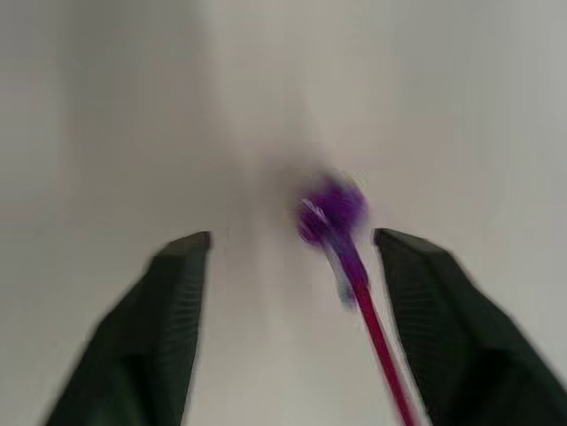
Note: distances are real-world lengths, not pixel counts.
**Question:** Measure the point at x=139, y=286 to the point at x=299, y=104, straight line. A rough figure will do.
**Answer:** 90 mm

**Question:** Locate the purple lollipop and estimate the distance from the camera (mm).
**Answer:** x=333, y=211, 115 mm

